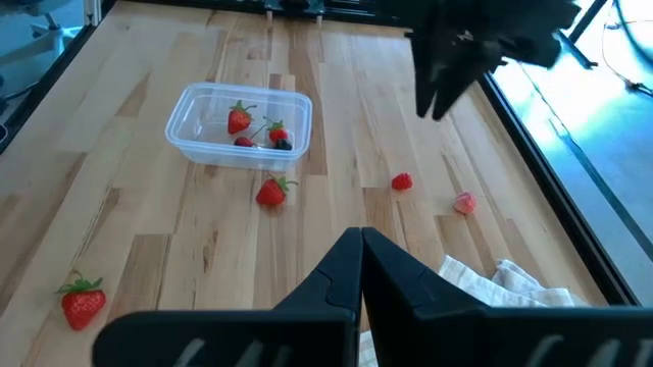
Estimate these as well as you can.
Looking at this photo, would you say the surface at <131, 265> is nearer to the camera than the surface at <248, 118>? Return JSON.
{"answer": true}
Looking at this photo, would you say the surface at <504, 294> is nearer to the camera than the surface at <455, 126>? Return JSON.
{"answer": true}
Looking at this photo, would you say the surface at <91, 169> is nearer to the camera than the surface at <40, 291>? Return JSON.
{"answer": false}
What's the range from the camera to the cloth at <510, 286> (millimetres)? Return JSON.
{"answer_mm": 381}
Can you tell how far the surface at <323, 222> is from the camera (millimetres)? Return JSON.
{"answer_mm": 410}
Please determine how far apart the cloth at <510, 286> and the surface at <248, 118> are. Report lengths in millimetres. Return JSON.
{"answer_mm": 401}
